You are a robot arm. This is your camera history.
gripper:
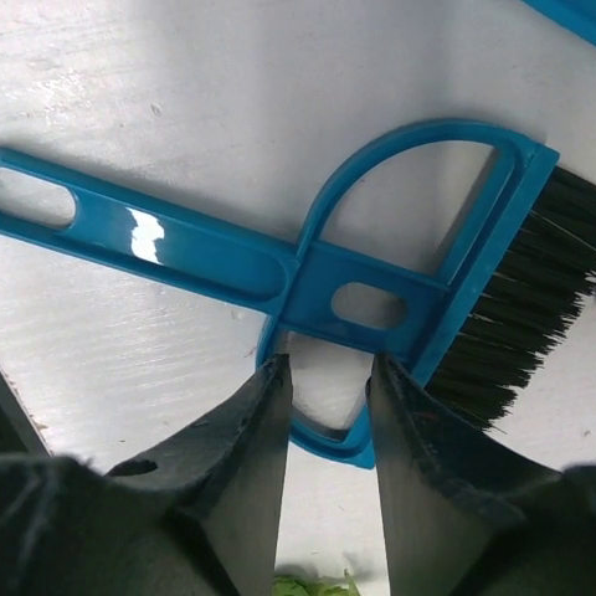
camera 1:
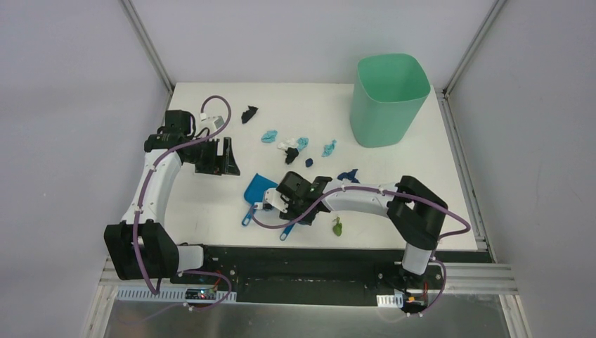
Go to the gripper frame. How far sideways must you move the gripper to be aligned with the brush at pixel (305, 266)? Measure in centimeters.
left by 0.5 cm

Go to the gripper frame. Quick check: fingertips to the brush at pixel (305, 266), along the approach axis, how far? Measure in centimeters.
1.3 cm

